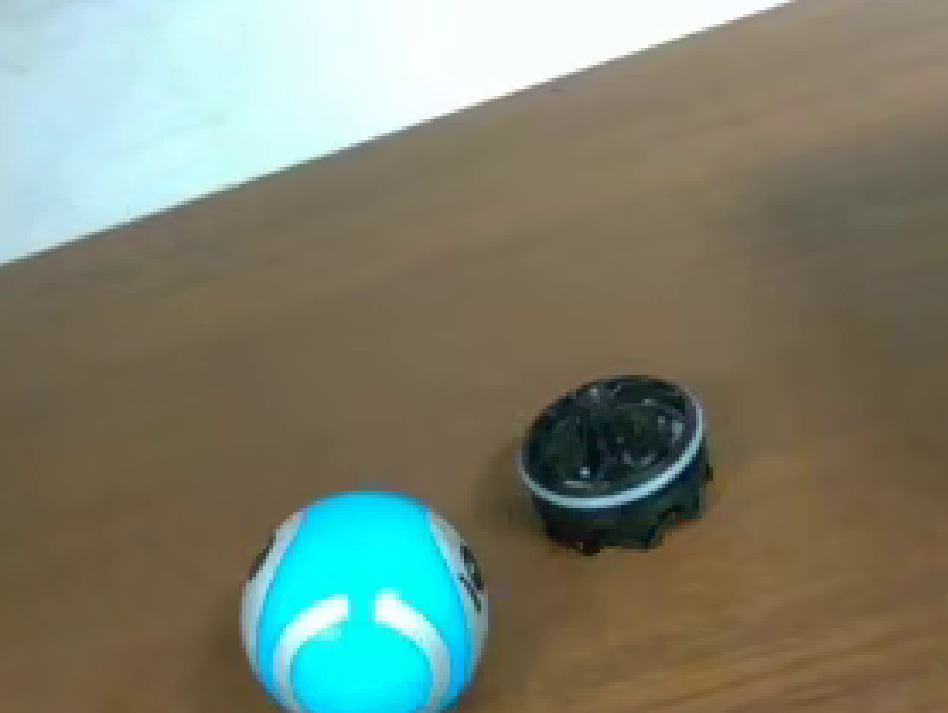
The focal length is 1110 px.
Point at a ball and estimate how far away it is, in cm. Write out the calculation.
Location: (359, 612)
Edges: (240, 614), (485, 614)
Size in pixels = 485 - 240 = 245 px
Physical size ~ 5.8 cm
Depth = focal length * physical size / size in pixels = 1110 * 5.8 / 245 = 26.3 cm
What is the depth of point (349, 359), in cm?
42.9
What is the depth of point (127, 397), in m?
0.46
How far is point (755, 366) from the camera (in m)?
0.35
